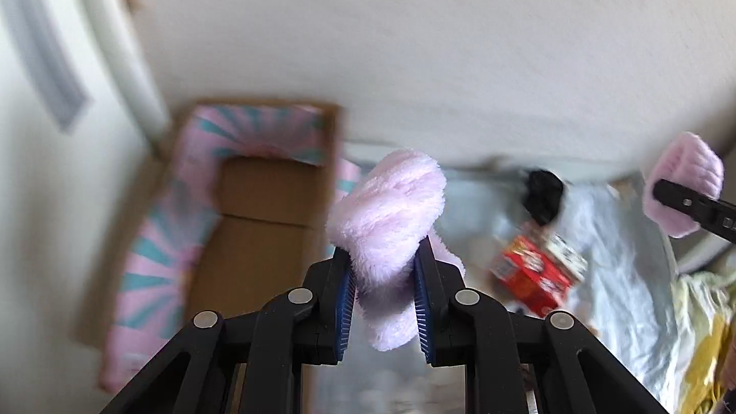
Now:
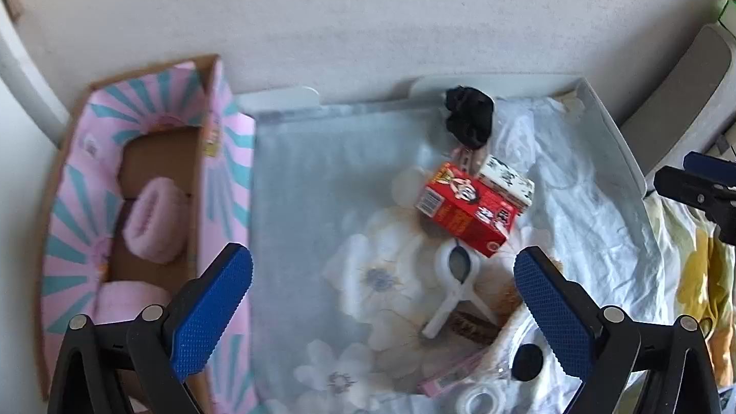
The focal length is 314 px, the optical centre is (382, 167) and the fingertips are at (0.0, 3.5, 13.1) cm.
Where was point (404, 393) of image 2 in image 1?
out of view
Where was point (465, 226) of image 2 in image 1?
[530, 292]
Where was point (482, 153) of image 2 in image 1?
[547, 229]
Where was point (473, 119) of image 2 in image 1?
[546, 200]
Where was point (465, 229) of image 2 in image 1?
[529, 294]
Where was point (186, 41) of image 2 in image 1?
[313, 87]
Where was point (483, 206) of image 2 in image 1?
[545, 277]
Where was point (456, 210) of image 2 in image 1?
[525, 278]
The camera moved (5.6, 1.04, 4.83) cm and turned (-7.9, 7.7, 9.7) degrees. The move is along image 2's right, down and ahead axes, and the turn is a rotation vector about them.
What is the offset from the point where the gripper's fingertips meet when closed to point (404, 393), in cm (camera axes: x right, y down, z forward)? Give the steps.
Match in image 1: out of view, so can't triangulate
Depth by eye ≈ 22.9 cm
Right of the camera ≈ 2.0 cm
Down from the camera ≈ 20.4 cm
Offset = (right, down, depth) − fingertips = (2.0, 20.4, 22.9) − (0.0, 3.5, 13.1) = (2.0, 16.9, 9.8) cm
Between the fingers? no
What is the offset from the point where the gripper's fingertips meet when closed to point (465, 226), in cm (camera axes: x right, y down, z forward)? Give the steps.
Match in image 1: (530, 292)
Lens distortion: too large to triangulate
Depth by eye ≈ 27.0 cm
Right of the camera ≈ 7.4 cm
Down from the camera ≈ 5.2 cm
Offset = (right, down, depth) − fingertips = (7.4, 5.2, 27.0) − (0.0, 3.5, 13.1) = (7.4, 1.7, 13.9) cm
Between the fingers? no
